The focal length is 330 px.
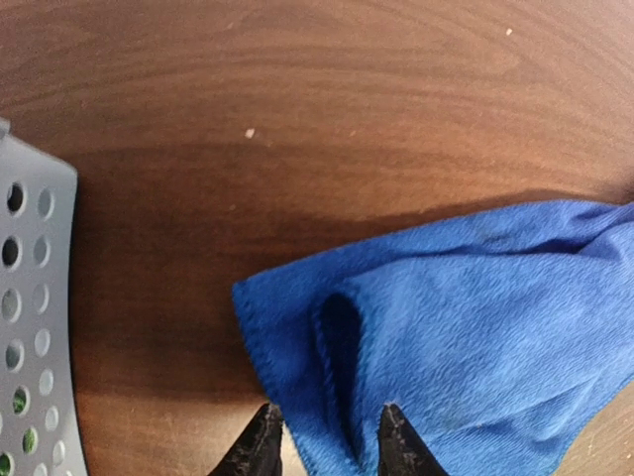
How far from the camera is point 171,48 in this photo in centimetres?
10.6

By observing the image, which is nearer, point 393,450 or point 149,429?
point 393,450

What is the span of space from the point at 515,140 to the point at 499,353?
0.09 m

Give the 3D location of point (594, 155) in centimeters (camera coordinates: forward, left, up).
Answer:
(14.1, -15.3, 5.3)

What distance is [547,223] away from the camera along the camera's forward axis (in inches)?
4.77

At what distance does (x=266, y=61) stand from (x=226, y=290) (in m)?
0.09

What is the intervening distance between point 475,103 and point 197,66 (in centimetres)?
11.6

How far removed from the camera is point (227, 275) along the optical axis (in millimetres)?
112

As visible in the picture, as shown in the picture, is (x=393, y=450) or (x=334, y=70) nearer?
(x=393, y=450)

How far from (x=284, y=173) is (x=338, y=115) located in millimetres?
30

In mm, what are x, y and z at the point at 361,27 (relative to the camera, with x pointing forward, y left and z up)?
(119, -15, 93)

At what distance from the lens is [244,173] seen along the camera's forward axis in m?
0.11

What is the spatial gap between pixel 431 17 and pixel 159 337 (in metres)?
0.18

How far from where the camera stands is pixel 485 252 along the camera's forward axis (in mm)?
117

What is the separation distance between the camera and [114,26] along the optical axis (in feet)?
0.33

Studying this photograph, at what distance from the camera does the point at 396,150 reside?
12.1 cm

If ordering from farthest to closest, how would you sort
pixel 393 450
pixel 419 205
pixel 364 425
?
pixel 419 205 > pixel 364 425 > pixel 393 450

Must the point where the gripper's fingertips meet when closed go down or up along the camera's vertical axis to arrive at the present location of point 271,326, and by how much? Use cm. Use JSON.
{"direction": "up", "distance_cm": 2.8}

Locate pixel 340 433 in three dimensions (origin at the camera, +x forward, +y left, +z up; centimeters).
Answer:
(10.2, -0.5, -6.4)

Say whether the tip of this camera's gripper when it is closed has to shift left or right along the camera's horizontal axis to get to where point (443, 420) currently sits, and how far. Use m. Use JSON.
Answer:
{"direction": "right", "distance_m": 0.041}

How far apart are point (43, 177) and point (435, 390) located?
0.14 m

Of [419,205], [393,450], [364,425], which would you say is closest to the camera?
[393,450]

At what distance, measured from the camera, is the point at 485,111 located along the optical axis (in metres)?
0.13

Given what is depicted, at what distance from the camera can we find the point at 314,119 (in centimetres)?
11.6

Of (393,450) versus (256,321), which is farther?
(256,321)

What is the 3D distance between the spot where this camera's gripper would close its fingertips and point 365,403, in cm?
1.4

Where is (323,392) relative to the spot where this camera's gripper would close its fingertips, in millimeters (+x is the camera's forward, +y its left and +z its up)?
(10, 2, 5)
